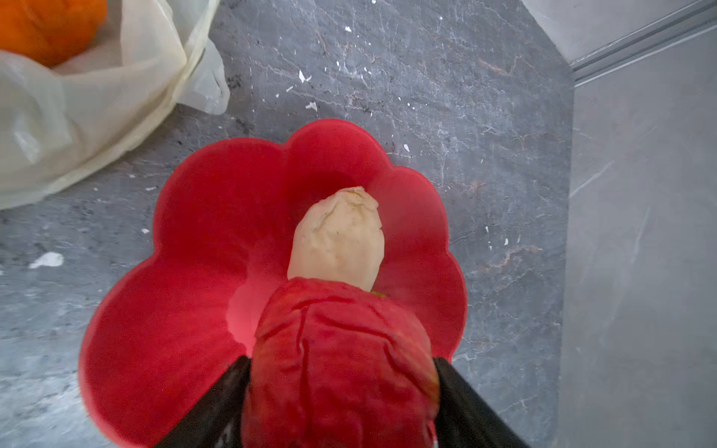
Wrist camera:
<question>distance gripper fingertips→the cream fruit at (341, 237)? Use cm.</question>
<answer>around 6.9 centimetres</answer>
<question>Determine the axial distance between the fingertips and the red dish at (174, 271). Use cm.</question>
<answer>around 4.9 centimetres</answer>
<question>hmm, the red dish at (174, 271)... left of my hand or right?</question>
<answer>left</answer>
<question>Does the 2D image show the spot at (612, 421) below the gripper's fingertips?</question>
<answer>yes</answer>
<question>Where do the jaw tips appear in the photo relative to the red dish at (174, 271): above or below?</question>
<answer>below</answer>
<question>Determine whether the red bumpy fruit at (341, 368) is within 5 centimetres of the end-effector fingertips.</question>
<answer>yes</answer>
